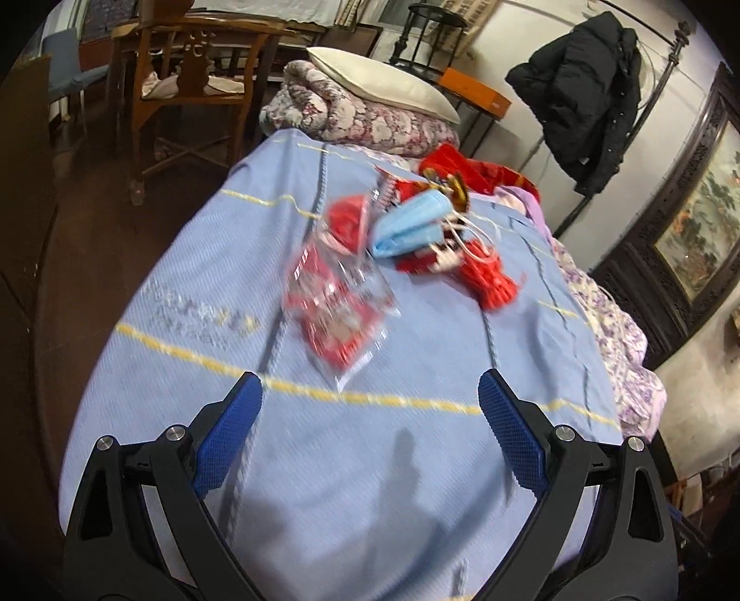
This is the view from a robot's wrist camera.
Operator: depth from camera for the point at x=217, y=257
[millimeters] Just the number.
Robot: 182
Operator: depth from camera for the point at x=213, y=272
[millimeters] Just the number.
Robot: 173
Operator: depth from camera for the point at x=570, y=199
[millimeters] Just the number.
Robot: 1139
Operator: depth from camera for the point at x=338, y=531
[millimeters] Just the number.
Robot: 103
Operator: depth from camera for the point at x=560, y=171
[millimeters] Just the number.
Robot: 1115
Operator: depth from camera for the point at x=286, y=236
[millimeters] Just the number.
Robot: 219
